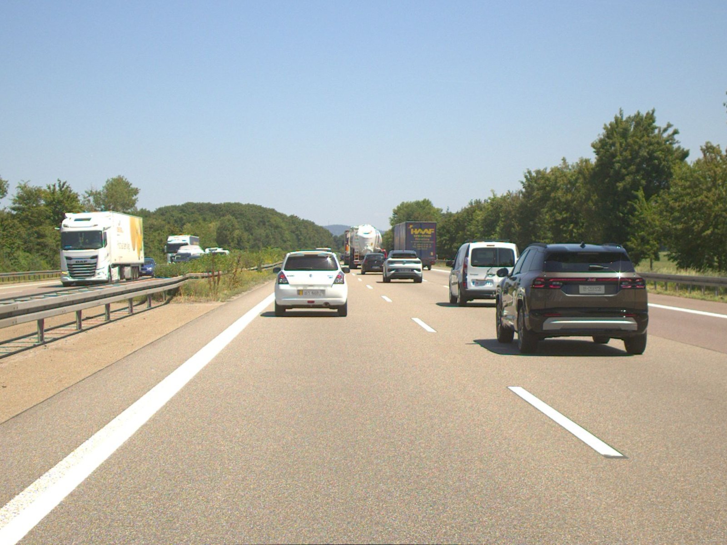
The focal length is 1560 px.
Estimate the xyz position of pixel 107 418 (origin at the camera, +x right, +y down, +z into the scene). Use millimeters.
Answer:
(-2320, 1315, 14055)

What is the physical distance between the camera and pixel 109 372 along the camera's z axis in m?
19.4

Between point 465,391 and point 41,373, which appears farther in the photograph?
point 41,373

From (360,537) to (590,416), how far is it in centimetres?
656

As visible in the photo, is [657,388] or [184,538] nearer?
[184,538]

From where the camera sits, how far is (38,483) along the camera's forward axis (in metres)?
10.2

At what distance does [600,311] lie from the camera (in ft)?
70.8

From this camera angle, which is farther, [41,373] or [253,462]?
[41,373]

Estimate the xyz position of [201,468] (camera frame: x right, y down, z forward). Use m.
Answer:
(-1.15, 1.37, 10.99)

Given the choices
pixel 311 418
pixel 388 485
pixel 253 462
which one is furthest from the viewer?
pixel 311 418

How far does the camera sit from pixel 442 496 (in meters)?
9.82

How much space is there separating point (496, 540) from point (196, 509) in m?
1.91

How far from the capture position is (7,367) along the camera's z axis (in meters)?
19.5

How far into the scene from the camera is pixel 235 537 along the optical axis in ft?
27.2

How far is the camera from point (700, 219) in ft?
234

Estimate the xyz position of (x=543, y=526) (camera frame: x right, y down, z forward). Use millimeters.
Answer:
(1005, 1415, 8735)

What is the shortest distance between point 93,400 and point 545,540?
8066mm

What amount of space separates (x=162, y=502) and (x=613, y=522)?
2.73 metres

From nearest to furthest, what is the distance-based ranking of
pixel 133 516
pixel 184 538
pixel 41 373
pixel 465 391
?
pixel 184 538 → pixel 133 516 → pixel 465 391 → pixel 41 373

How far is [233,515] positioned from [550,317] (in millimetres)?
13318

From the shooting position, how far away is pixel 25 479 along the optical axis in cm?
1023

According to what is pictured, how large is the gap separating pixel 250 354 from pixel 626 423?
936cm

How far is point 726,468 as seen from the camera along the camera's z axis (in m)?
11.2
